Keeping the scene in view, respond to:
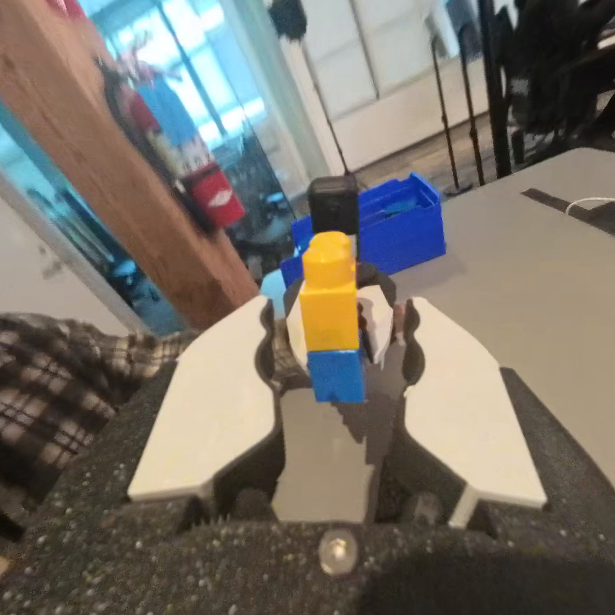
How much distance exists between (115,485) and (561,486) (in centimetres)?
8.4

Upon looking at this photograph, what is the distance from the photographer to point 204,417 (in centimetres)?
7.7

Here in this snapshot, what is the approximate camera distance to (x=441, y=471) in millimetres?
61

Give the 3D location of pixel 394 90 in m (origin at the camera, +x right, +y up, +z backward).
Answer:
(1.199, 2.887, -4.468)

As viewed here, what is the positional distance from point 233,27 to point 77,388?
15.814ft

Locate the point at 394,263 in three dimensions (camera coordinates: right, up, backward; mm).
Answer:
(155, 74, -564)

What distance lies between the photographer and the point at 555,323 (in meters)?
0.334

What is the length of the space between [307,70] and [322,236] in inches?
194.02

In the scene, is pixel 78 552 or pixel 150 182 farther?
pixel 150 182

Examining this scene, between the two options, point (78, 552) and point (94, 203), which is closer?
point (78, 552)

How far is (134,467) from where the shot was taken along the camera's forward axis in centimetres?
6.6

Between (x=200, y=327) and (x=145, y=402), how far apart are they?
92.2cm

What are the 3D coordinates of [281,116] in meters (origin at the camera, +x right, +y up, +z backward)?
(-0.280, 2.374, -4.306)

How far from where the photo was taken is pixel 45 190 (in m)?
3.950

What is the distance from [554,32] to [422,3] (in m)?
3.187

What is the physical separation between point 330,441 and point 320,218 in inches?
9.04

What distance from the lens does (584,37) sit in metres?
1.684

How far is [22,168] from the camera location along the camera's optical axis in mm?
3712

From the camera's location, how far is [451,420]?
7.1 centimetres

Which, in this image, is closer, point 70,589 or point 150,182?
point 70,589

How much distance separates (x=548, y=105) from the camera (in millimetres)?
1925
